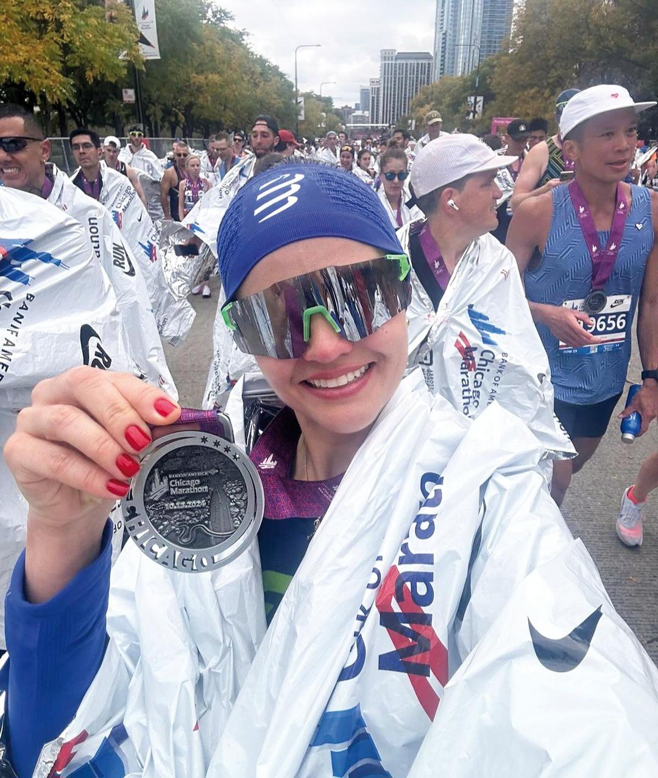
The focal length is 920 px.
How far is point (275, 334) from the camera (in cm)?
61.1
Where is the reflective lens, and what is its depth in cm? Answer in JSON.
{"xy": [323, 297], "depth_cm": 60.1}
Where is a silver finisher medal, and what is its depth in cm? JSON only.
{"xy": [194, 502], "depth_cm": 56.3}
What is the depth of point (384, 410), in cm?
62.7
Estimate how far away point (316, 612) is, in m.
0.56
